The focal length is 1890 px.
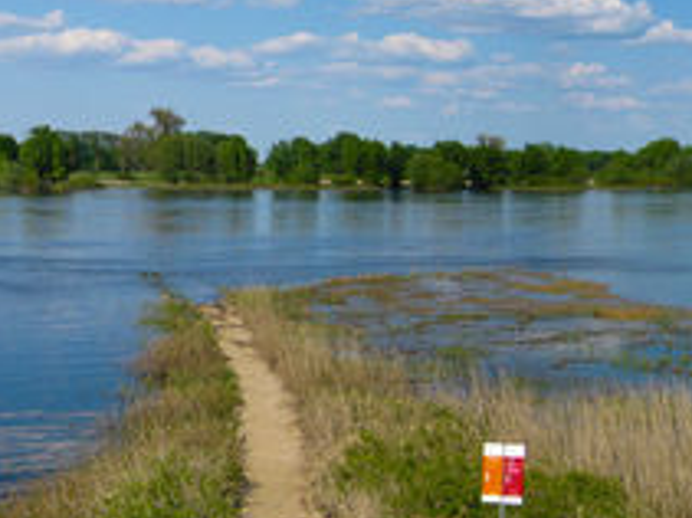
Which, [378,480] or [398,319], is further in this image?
[398,319]

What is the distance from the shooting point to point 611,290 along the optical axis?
162 ft

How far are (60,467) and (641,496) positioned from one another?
325 inches

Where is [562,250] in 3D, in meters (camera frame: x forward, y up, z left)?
(71.03, 0.32, -8.12)

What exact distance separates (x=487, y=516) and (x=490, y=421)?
481 centimetres

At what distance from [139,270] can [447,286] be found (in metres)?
12.0

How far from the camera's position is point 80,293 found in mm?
47814

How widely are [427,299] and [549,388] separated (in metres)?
18.8

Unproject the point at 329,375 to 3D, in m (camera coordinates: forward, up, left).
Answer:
(24.86, -1.52, 0.22)

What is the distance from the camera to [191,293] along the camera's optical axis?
4771 centimetres

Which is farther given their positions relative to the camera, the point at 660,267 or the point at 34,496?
the point at 660,267

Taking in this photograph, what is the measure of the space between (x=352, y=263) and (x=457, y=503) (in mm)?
48055

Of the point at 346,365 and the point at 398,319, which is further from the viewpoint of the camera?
the point at 398,319

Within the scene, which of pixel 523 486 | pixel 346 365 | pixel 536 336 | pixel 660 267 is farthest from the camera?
pixel 660 267

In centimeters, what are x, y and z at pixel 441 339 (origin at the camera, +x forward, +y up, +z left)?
(3502, -148, -176)

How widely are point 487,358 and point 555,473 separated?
1638 centimetres

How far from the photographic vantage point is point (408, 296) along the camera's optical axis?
46.4 metres

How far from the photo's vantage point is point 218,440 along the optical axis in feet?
64.9

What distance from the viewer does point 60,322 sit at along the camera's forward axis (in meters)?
39.6

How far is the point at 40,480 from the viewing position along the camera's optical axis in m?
19.9

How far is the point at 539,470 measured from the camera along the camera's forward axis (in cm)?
1458

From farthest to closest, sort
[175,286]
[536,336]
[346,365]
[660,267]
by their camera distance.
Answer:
[660,267], [175,286], [536,336], [346,365]

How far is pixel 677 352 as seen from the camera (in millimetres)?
32615
